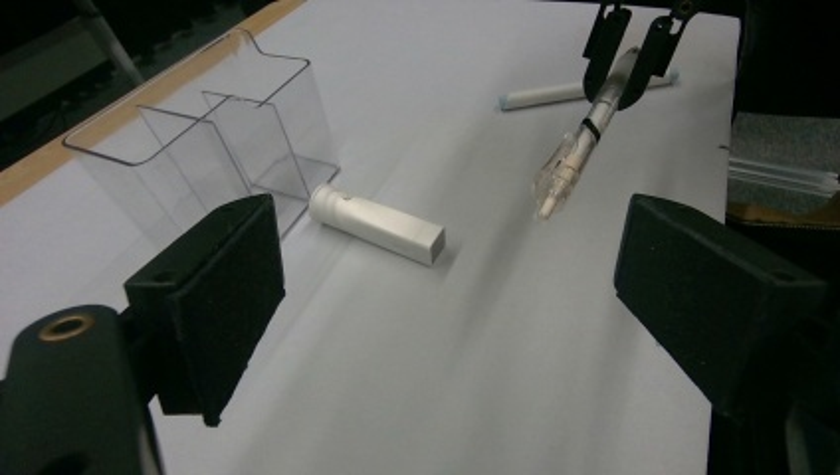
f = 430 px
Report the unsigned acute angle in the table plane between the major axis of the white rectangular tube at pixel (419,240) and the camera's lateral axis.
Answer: Roughly 27 deg.
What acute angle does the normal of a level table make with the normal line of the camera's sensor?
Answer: Roughly 42 deg.
